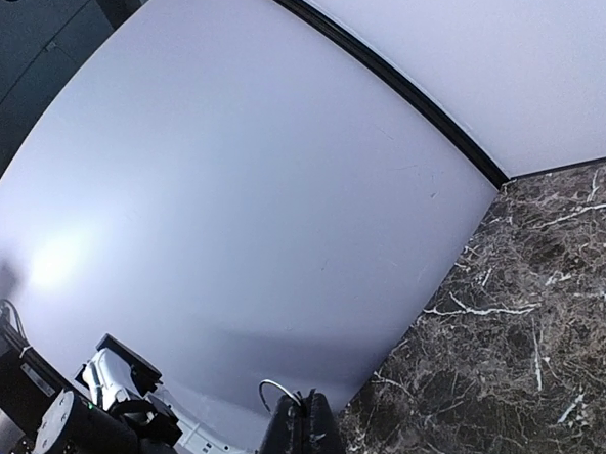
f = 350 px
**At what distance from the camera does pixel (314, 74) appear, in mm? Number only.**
723

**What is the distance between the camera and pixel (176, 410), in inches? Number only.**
18.3

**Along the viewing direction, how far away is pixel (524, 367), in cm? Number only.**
35.5

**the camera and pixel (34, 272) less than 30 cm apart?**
no

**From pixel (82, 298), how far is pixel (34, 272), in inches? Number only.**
5.5

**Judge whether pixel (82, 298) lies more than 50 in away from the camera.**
no

